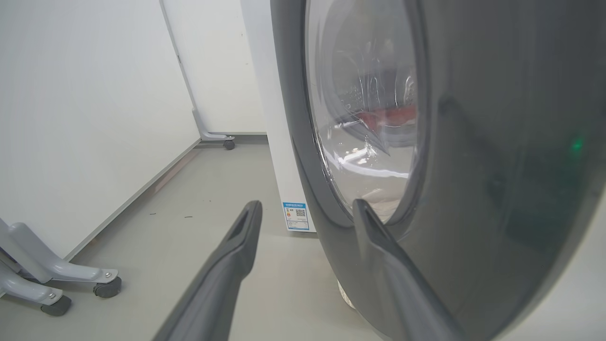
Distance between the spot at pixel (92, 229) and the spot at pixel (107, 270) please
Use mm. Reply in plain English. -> The distance separating the spot at pixel (92, 229) and the spot at pixel (107, 270) is roughly 216 millimeters.
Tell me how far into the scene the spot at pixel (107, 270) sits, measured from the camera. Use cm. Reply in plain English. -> The range from the camera to the spot at pixel (107, 270) is 50.0 centimeters.
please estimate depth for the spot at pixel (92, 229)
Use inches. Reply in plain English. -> The spot at pixel (92, 229) lies at roughly 24.9 inches from the camera.
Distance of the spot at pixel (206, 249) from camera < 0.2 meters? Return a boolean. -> False
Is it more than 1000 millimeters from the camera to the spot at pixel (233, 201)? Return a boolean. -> False
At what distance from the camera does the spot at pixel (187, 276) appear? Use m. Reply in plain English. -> In camera coordinates, the spot at pixel (187, 276) has a depth of 0.530 meters.
